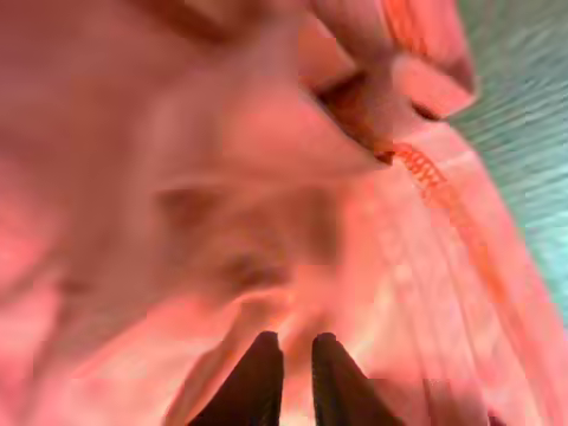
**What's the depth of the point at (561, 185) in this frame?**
8.9 cm

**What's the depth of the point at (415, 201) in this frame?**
10.0 cm

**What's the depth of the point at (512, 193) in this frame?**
9.3 cm

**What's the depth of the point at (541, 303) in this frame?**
10.0 cm

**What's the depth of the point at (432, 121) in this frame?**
9.2 cm

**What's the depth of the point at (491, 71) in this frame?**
8.5 cm

